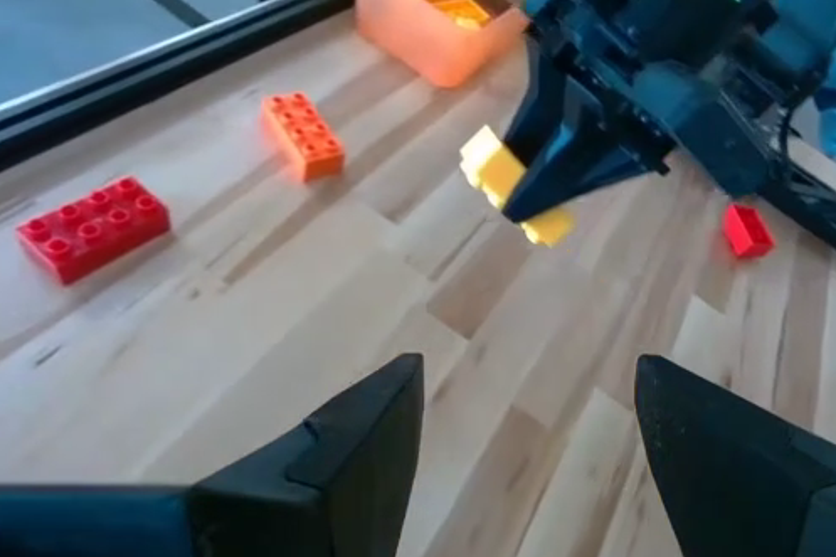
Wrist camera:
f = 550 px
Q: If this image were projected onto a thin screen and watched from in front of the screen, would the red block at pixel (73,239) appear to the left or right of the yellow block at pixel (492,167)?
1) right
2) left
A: 2)
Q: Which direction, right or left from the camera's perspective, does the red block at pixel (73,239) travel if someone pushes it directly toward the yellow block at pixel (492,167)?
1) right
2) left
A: 1)
